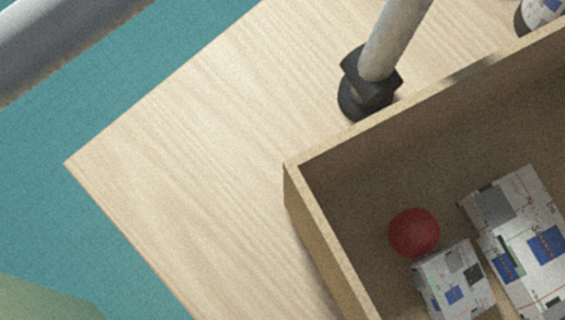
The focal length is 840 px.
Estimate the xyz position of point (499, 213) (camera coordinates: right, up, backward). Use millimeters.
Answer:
(248, -61, -952)

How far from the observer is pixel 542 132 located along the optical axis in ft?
3.40

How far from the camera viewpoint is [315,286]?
99.4 cm

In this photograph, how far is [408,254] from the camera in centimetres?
95.8

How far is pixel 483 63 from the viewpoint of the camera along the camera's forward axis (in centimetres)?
82.8

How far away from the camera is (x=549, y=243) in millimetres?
953

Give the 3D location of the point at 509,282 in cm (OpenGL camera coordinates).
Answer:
(26.0, -14.0, -95.1)

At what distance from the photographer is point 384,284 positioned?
3.253ft

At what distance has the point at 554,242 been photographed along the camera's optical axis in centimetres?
95.5

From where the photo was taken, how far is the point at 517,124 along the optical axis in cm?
103.8

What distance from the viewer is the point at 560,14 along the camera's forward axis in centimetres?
96.1
